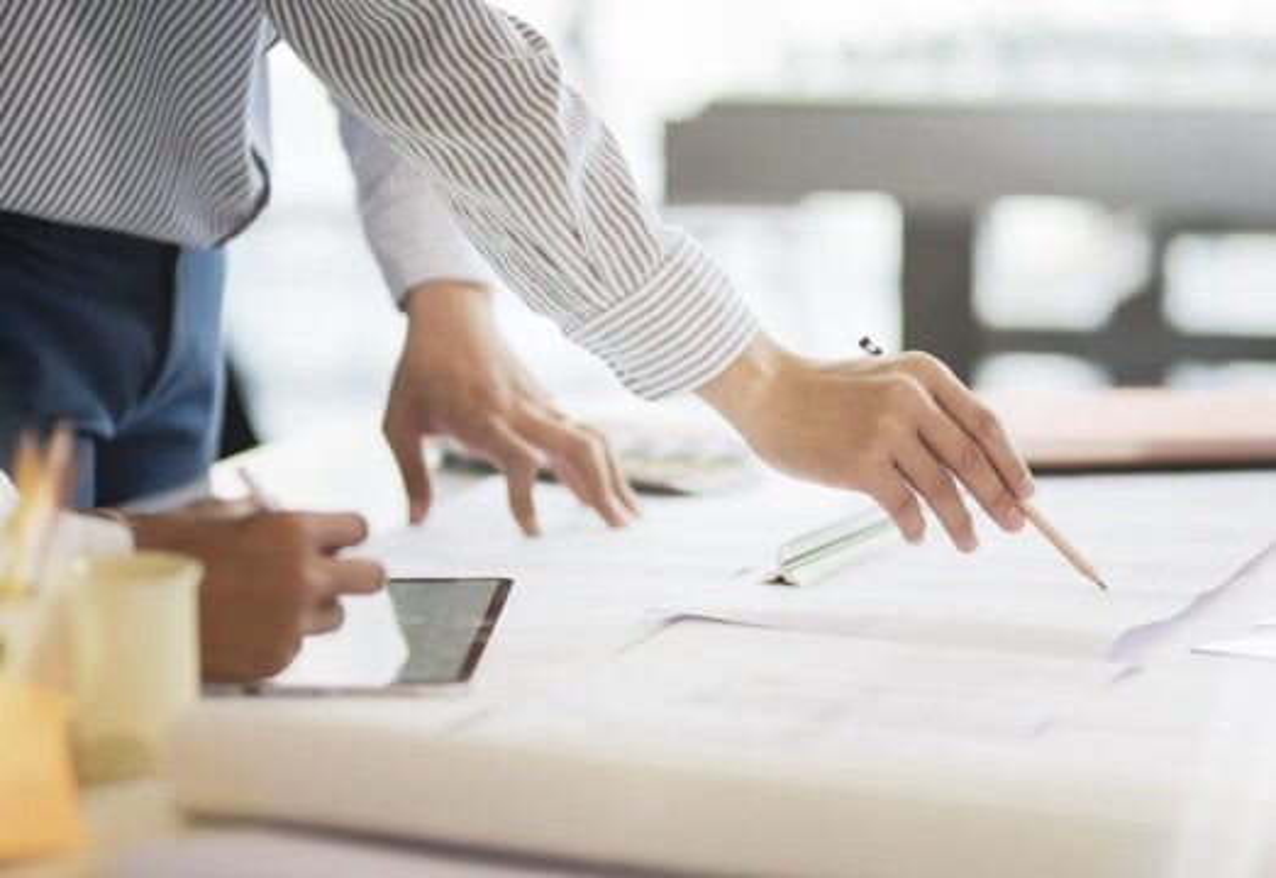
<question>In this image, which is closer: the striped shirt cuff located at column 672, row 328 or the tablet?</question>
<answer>The tablet.</answer>
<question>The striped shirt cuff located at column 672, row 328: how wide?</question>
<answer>0.07 m.</answer>
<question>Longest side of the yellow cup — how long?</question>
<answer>0.10 m.</answer>
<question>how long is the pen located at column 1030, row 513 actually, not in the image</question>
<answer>0.20 m.</answer>
